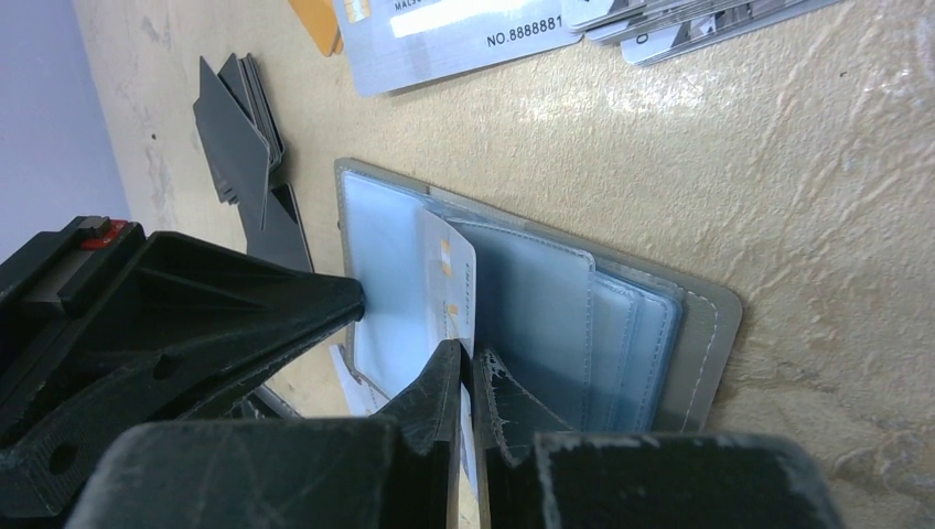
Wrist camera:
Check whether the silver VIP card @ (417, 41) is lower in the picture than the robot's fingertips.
no
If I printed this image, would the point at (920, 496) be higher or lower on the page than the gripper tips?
lower
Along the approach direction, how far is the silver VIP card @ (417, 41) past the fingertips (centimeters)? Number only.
6.2
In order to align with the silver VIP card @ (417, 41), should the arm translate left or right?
left
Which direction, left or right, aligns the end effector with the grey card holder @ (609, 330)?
right
